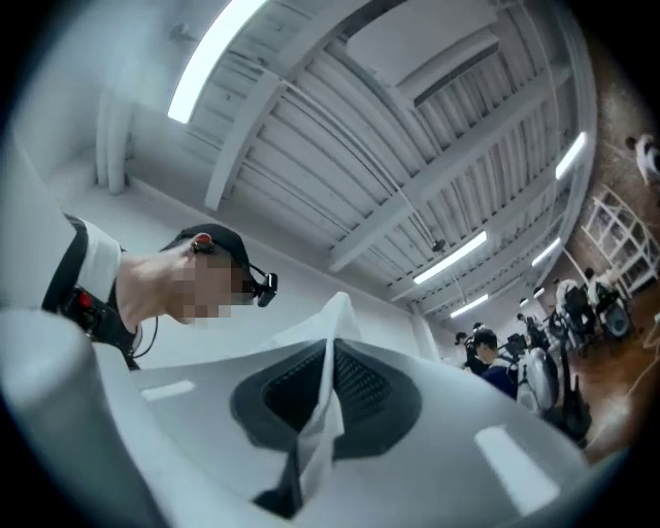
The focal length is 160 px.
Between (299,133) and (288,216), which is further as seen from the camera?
(288,216)

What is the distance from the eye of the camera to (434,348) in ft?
10.254

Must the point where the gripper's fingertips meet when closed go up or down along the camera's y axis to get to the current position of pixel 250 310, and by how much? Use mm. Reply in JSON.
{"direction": "down", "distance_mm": 370}

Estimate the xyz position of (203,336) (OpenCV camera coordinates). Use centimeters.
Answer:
(-93.2, 53.5, 87.5)

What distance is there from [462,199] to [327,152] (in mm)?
1993

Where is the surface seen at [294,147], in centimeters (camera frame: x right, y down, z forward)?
(-35.7, -112.6, 127.6)

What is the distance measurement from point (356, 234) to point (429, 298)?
325.7 centimetres

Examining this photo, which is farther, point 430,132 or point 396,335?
point 396,335

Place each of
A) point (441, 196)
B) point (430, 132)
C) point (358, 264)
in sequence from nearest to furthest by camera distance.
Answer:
1. point (430, 132)
2. point (441, 196)
3. point (358, 264)

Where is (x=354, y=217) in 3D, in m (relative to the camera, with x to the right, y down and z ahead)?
(0.296, -0.598, 1.922)

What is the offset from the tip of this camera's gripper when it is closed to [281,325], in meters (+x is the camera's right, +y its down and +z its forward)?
(-0.473, 0.540, 1.276)

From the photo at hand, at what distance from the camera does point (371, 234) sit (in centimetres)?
176.4

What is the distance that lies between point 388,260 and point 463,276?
249.4cm

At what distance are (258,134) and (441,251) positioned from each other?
10.628ft

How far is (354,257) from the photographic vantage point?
2027 millimetres

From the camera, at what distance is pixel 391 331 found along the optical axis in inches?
104.41

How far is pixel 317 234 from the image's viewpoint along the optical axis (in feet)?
6.852

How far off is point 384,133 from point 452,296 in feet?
12.929

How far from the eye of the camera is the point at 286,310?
151.0cm

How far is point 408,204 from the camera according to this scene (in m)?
1.487

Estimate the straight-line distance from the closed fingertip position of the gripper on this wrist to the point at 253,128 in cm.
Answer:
164.8

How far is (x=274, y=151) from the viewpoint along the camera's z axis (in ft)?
4.174

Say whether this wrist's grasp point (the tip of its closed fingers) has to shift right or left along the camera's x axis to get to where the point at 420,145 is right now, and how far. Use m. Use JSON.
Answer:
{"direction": "right", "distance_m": 0.963}

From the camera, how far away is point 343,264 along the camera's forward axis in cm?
211.5

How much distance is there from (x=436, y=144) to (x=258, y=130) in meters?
1.849

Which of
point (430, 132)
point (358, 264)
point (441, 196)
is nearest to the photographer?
point (430, 132)

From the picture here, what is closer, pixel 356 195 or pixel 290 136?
pixel 290 136
